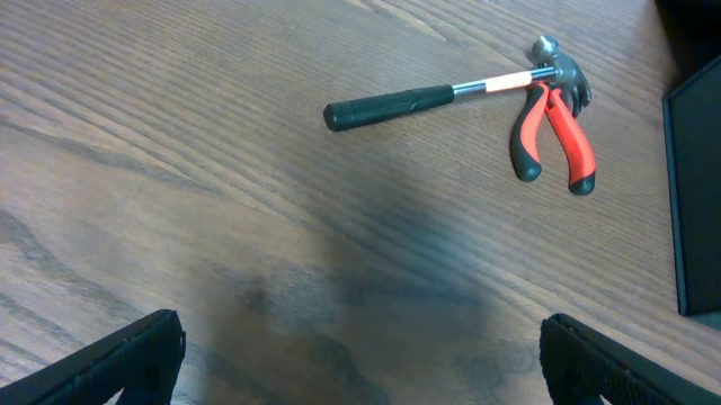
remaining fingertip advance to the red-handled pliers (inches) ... 7.2
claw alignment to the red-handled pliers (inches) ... 4.8 to the right, then 1.2 up
